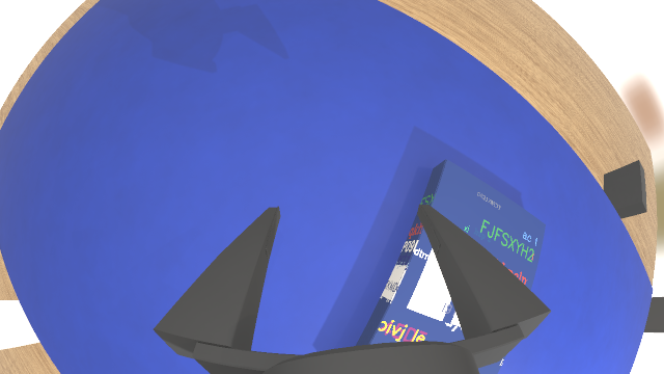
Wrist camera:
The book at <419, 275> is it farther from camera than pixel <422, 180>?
no

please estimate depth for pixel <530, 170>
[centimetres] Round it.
Its depth is about 29 centimetres.

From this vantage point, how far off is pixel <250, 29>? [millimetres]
The camera is 304 millimetres from pixel <250, 29>.

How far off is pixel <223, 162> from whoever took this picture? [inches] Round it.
That's 10 inches.

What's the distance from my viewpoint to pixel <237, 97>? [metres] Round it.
0.27 metres or so.

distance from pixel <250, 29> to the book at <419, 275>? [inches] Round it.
Looks like 15 inches.

